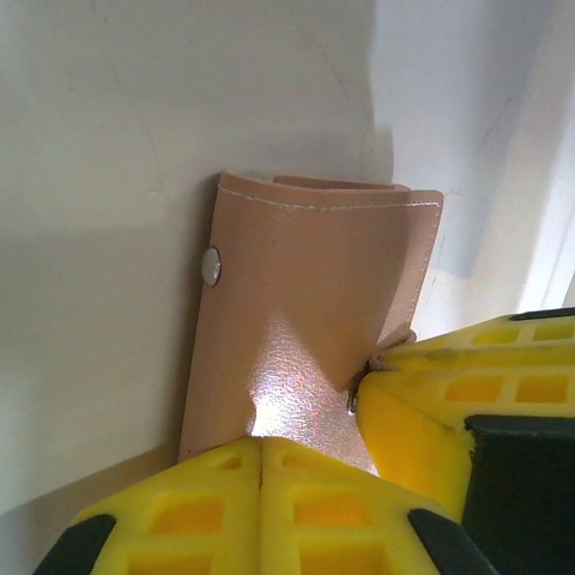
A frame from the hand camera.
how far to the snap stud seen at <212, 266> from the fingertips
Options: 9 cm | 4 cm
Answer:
4 cm
